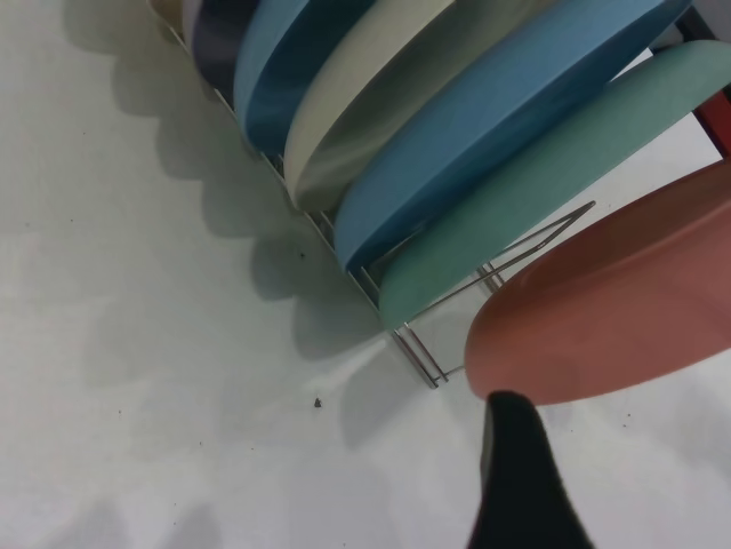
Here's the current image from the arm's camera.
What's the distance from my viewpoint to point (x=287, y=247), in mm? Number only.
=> 372
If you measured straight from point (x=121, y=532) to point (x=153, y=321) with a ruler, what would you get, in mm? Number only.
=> 91
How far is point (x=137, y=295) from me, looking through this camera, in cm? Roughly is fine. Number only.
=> 32
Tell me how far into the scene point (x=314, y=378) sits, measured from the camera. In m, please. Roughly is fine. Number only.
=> 0.36
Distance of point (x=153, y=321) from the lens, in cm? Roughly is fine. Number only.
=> 32
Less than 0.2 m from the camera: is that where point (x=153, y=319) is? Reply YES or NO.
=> NO
